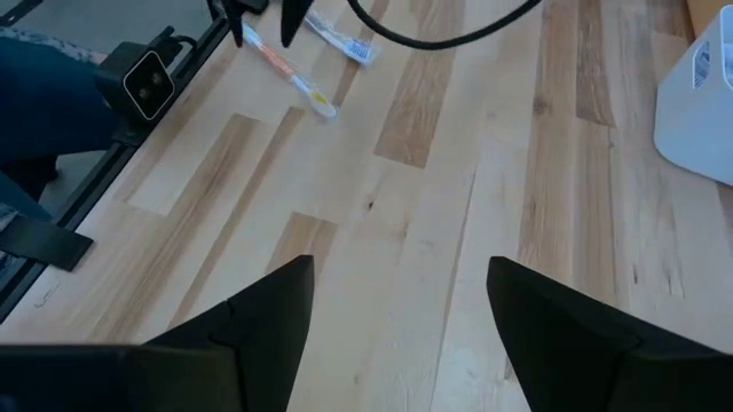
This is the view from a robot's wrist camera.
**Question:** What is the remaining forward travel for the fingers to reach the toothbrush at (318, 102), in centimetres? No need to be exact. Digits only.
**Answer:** 26

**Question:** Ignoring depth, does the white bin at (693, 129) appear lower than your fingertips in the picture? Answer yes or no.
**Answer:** no

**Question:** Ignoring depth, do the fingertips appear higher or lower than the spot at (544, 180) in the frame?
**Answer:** lower

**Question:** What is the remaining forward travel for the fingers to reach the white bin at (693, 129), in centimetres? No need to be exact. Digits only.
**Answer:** 23

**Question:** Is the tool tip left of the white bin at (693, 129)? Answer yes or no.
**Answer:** yes

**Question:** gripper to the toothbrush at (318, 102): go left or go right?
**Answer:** left

